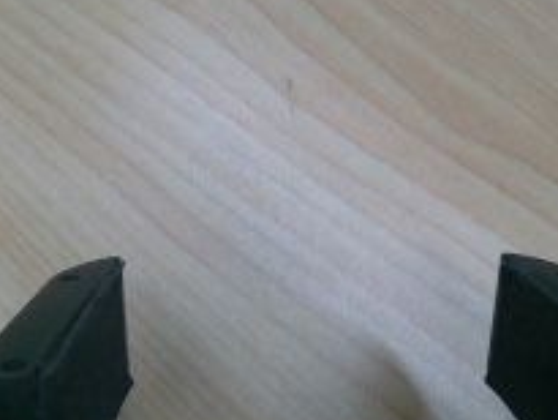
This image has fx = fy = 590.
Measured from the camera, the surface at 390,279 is 0.13 metres away.
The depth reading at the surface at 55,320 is 0.07 metres.
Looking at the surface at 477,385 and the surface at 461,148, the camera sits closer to the surface at 477,385.
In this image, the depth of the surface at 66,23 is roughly 0.14 metres.
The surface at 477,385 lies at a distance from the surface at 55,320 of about 0.09 metres.
